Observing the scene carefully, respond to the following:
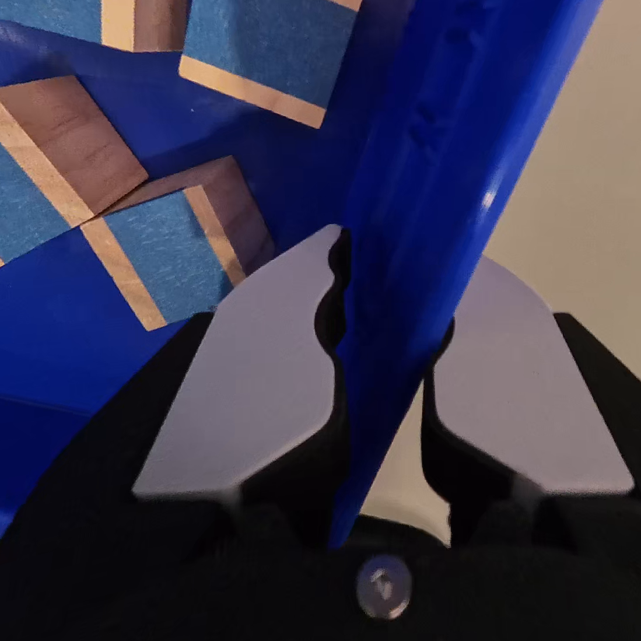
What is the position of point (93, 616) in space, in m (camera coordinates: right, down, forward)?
(-0.023, 0.031, 0.060)

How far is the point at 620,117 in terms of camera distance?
0.486ft

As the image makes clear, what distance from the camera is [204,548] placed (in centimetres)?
6.6

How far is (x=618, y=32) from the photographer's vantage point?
133 mm

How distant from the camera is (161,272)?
0.499 ft

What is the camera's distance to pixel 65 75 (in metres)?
0.152

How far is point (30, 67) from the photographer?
0.158 meters

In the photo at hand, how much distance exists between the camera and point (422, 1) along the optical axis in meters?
0.126

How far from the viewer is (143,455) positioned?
0.076 m

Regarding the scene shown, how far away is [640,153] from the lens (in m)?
0.154
